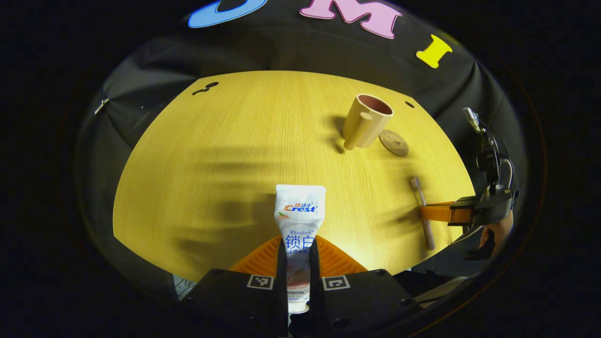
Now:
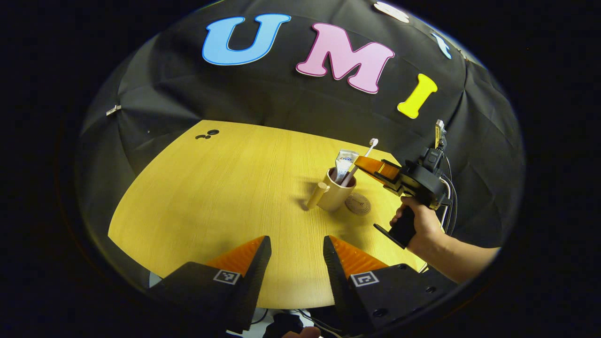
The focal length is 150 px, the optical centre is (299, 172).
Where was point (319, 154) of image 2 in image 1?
[339, 90]
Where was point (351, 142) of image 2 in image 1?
[371, 82]
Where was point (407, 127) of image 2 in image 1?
[429, 75]
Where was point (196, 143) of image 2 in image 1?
[193, 99]
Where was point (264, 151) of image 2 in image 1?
[274, 94]
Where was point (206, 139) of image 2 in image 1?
[205, 92]
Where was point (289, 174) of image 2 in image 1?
[310, 114]
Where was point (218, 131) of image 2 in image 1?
[217, 83]
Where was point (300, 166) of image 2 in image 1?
[321, 105]
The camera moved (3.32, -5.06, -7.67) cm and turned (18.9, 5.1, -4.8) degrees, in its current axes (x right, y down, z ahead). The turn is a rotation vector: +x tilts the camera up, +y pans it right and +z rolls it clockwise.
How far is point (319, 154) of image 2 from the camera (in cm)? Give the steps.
Same point in image 1: (339, 90)
Lens distortion: too large to triangulate
Depth by eye ≈ 61.1 cm
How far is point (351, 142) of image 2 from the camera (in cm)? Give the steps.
Same point in image 1: (371, 82)
Lens distortion: too large to triangulate
Depth by eye ≈ 73.6 cm
